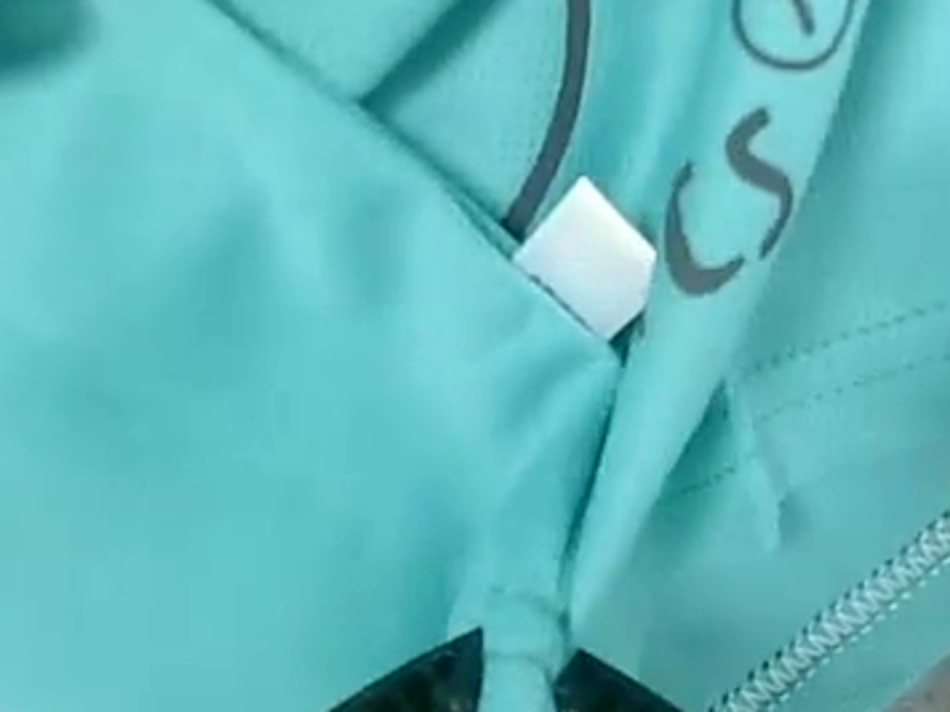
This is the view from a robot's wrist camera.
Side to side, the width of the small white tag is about 14 mm.
